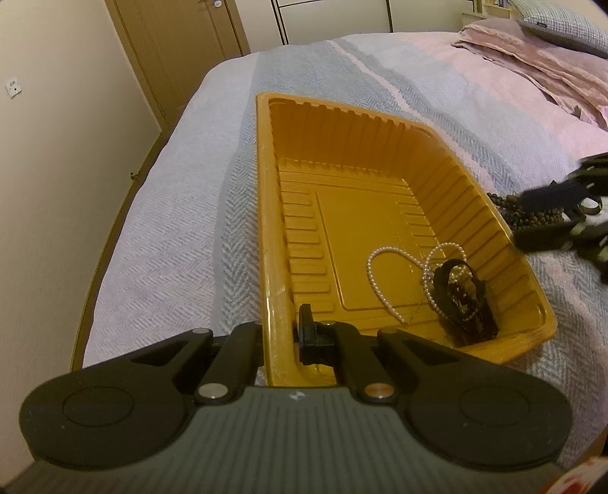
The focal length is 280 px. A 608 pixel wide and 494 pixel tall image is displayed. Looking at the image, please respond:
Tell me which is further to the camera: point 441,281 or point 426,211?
point 426,211

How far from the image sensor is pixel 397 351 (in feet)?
0.25

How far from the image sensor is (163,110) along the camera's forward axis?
1.99 m

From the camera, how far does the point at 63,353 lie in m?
0.86

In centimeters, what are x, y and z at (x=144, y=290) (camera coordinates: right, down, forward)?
(-16.2, 5.3, 27.1)

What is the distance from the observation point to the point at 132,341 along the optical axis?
234 mm

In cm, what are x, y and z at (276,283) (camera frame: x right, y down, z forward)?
(-0.9, 1.9, 12.8)

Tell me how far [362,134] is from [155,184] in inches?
12.64

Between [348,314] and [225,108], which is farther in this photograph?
[225,108]

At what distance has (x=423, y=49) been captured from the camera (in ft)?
2.54

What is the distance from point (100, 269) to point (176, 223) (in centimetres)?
132.2

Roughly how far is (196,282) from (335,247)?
13.8 centimetres

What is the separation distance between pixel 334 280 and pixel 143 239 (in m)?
0.25

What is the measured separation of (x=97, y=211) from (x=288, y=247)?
5.057 feet

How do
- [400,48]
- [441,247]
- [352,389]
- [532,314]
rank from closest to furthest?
1. [352,389]
2. [532,314]
3. [441,247]
4. [400,48]

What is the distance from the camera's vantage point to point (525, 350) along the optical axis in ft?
0.42

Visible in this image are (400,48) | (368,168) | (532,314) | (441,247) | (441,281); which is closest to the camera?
(532,314)

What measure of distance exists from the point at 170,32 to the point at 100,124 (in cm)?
90.6

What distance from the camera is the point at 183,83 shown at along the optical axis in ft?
6.11

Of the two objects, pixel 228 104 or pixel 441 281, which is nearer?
pixel 441 281

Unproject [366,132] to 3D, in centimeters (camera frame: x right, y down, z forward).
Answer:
(7.8, -11.9, 28.7)

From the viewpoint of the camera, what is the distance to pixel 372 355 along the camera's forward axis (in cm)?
7.8

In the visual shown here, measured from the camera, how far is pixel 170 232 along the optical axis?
320 mm
